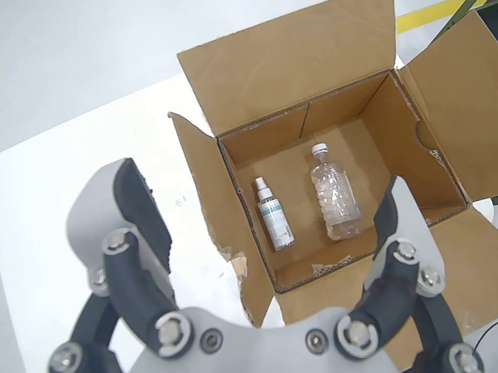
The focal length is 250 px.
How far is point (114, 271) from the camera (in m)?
0.073
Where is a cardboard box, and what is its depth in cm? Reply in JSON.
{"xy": [456, 123], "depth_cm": 34.1}
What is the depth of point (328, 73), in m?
0.367
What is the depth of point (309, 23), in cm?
32.5
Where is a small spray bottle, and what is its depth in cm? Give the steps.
Location: (270, 209)
Endpoints: (257, 178), (285, 246)
Size in the image = sqrt((285 - 257)^2 + (246 - 178)^2) = 74 px
Physical size: about 13.7 cm
Distance = focal length * physical size / size in the image = 250 * 13.7 / 74 = 46.3 cm
